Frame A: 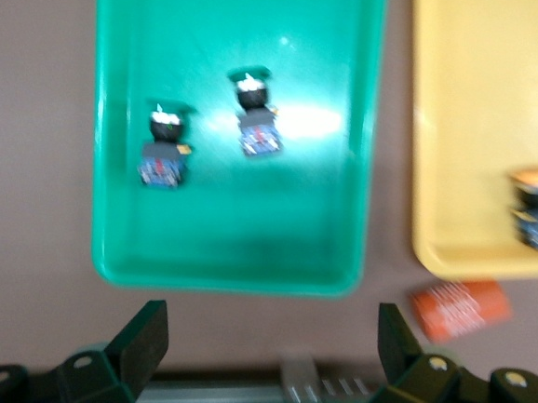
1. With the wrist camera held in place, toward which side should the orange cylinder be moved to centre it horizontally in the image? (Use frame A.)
left
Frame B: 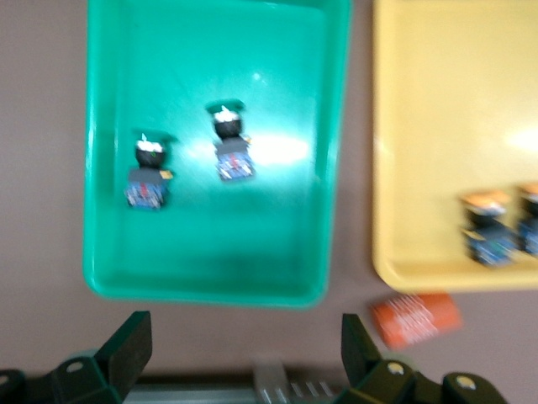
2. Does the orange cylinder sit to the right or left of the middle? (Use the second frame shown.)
right
